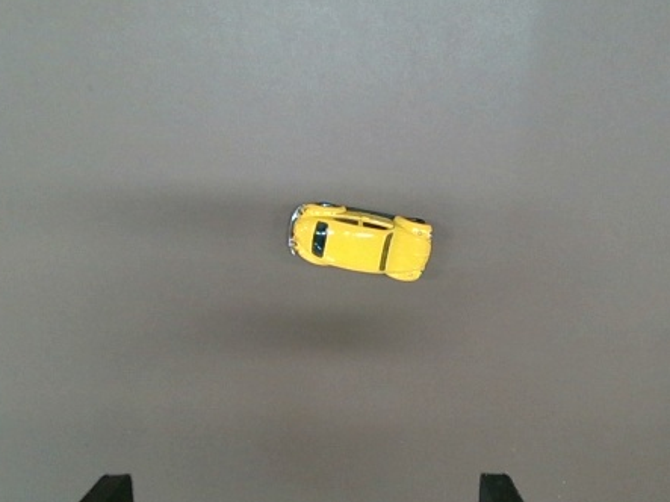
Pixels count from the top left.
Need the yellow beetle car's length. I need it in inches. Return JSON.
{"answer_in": 4.3}
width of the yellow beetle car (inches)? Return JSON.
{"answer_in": 1.8}
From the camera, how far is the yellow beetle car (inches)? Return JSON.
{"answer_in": 16.9}
